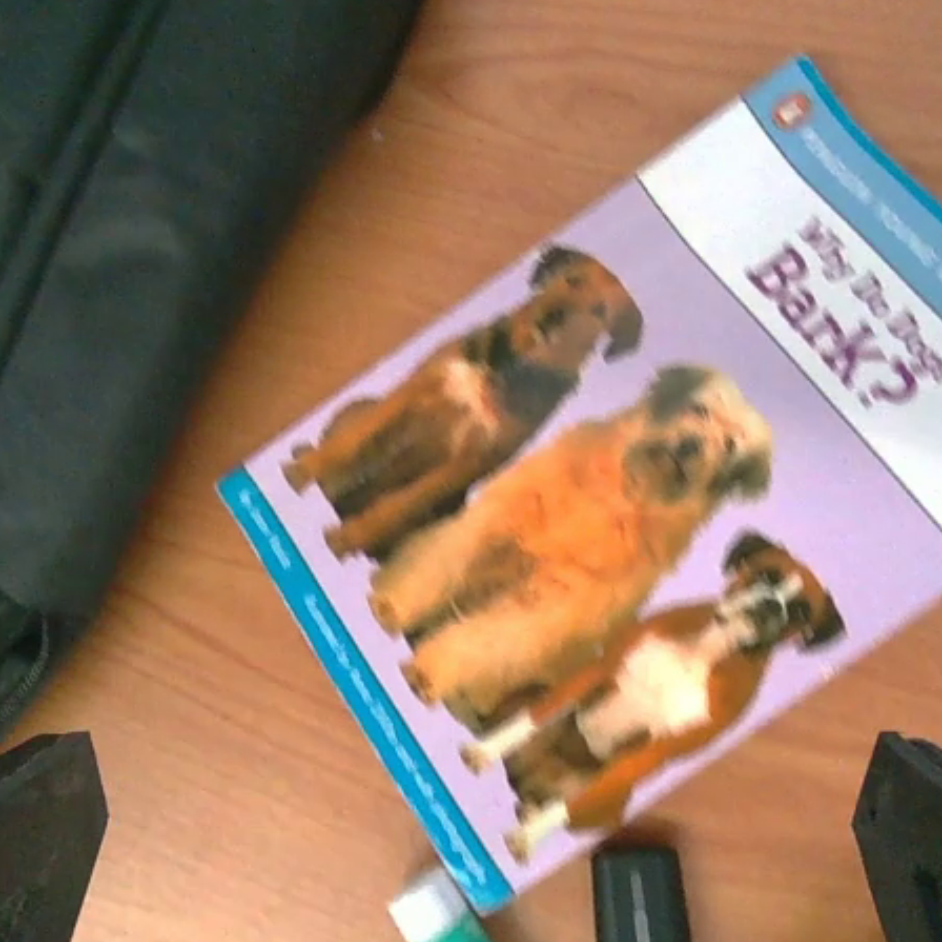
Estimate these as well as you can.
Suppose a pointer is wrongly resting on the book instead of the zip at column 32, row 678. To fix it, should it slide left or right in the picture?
left
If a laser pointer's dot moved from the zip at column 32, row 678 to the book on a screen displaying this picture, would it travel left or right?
right
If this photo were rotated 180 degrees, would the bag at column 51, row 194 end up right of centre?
yes
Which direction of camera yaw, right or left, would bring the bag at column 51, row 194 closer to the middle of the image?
left
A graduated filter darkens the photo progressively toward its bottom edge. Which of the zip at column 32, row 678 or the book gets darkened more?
the zip
